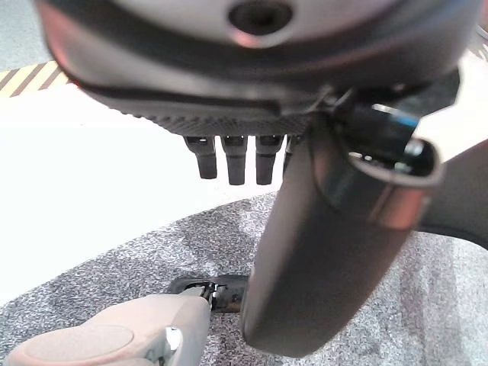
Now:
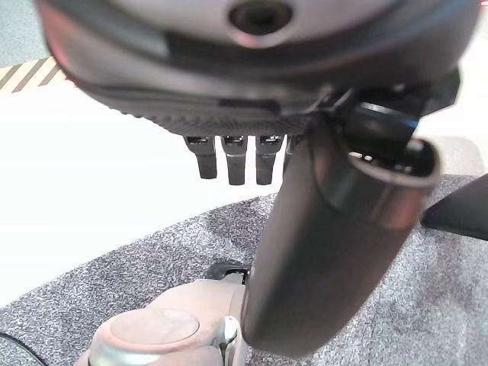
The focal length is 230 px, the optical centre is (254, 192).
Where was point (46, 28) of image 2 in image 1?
on the gripper
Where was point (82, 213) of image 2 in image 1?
[28, 236]
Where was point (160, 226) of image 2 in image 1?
[115, 243]
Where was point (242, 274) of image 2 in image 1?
[202, 287]
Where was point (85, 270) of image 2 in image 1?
[32, 297]
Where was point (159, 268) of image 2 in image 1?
[114, 288]
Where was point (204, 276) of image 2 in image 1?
[164, 293]
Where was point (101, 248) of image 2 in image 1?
[48, 272]
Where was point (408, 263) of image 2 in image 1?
hidden
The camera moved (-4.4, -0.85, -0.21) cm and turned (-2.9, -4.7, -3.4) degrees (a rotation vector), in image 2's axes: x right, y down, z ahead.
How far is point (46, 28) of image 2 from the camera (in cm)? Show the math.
Same point in image 1: it moves with the camera, so can't triangulate
Depth by eye ≈ 4.4 cm
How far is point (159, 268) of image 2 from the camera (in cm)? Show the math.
Same point in image 1: (114, 288)
Lens distortion: small
Without the rotation = (114, 288) rotated by (2.9, 4.7, 3.4) degrees = (136, 263)
Parallax in x = 136 - 159 = -23 px
Pixels from centre = 136 - 254 = -118 px
Depth = (focal length * move right - pixels from centre * move ahead) / parallax = (230 * (-4.4) - (-118) * (-0.21)) / (-23) = (-1012 - 24.78) / (-23) = -1036.78 / (-23) = 45.1 cm
